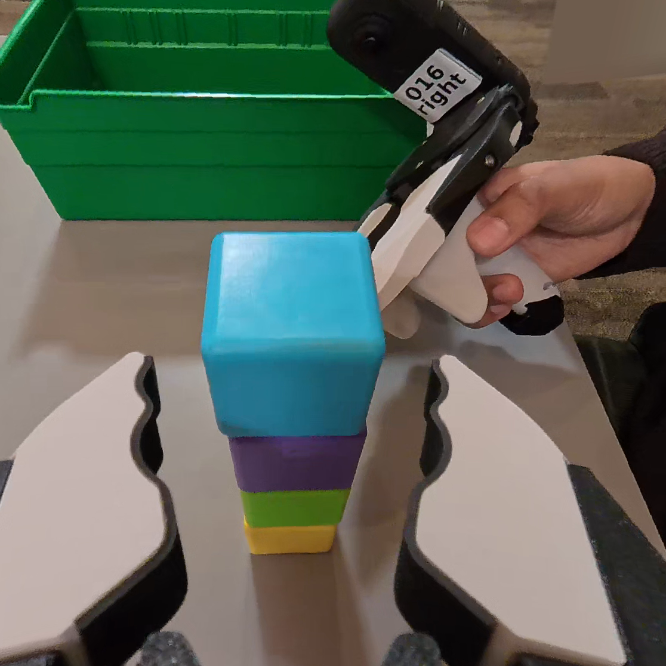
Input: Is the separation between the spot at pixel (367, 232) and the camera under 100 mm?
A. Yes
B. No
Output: B. No
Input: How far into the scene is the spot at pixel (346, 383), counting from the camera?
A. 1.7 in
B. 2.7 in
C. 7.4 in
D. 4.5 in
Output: D. 4.5 in
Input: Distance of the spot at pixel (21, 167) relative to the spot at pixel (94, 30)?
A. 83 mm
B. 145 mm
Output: B. 145 mm
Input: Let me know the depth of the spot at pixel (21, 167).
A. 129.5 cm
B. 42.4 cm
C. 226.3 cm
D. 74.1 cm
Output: B. 42.4 cm
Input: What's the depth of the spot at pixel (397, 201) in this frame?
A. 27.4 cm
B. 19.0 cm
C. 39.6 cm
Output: A. 27.4 cm
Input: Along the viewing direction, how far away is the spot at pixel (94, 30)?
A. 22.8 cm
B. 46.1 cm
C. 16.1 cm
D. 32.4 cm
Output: B. 46.1 cm
